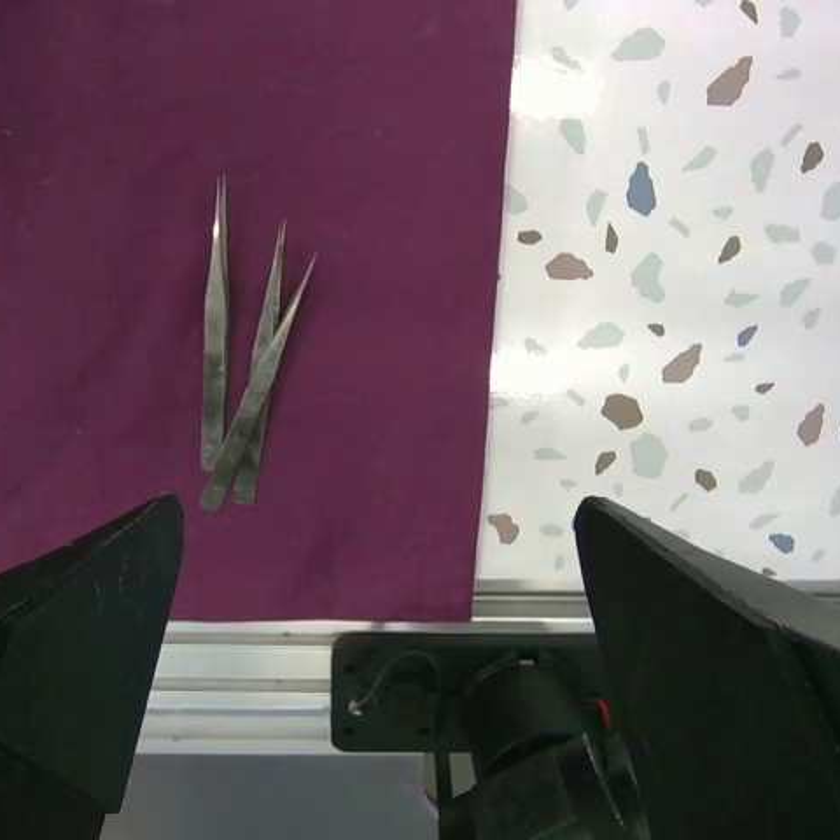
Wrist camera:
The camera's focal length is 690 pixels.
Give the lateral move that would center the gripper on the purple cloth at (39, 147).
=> 141 millimeters to the left or so.
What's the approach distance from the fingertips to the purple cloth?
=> It's 186 millimeters.
